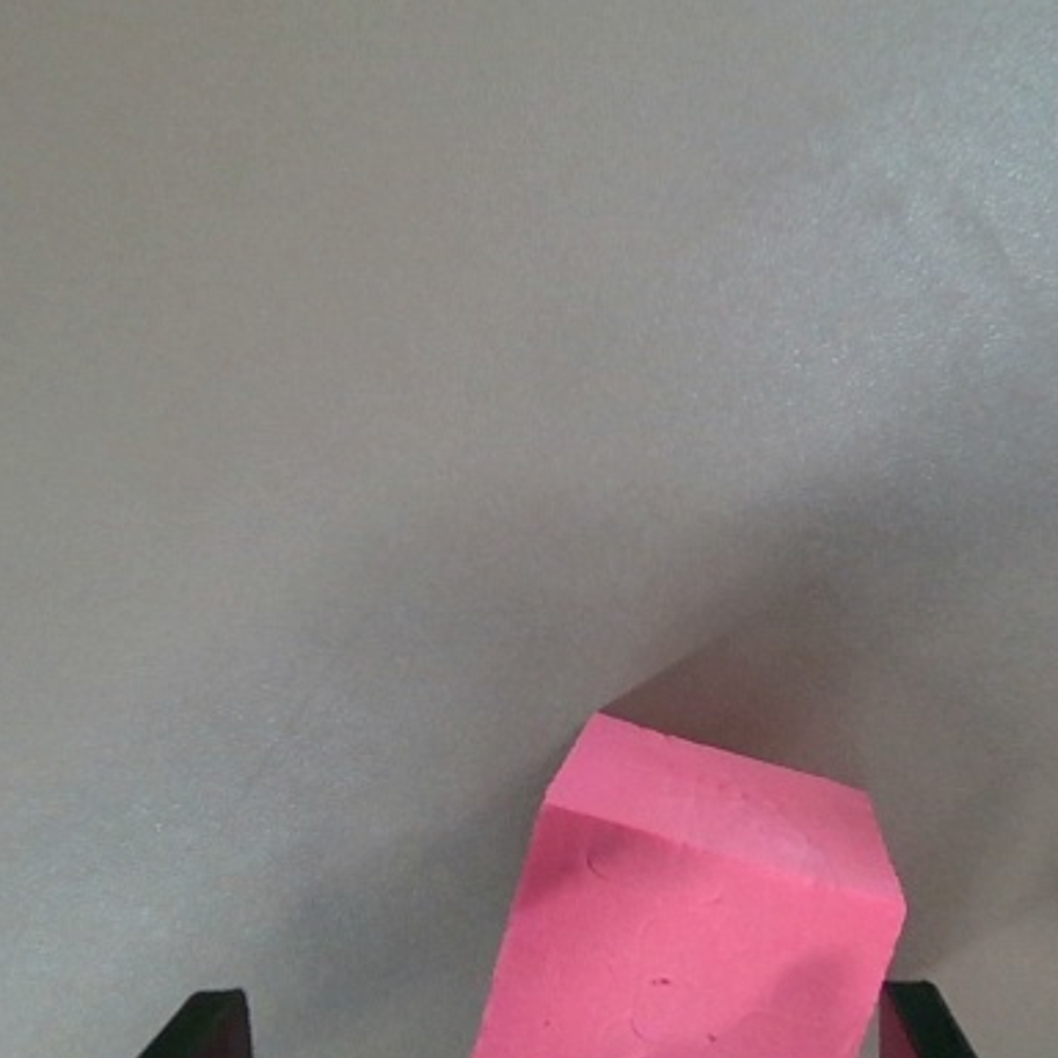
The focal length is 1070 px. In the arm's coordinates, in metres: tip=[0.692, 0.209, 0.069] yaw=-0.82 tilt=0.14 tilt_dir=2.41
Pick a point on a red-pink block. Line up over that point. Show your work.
Red-pink block: at (706, 913)
Where the gripper would land: (582, 966)
Offset right in the image ~ 0.020 m
Offset up in the image ~ 0.010 m
Image right, in the arm's axes = (cos(yaw), sin(yaw)) = (cos(-0.82), sin(-0.82)) = (0.682, -0.731)
Image up, in the arm's axes = (-sin(yaw), cos(yaw)) = (0.731, 0.682)
Move = offset right * image right + offset up * image up = 0.020 * (0.682, -0.731) + 0.010 * (0.731, 0.682) = (0.021, -0.008) m
New position = tip + move = (0.692, 0.209) + (0.021, -0.008) = (0.713, 0.201) m
Distance to move = sqrt(0.021**2 + (-0.008)**2) = 0.022 m
Already lined up (within 0.02 m)? 0.022 >= 0.02, so no
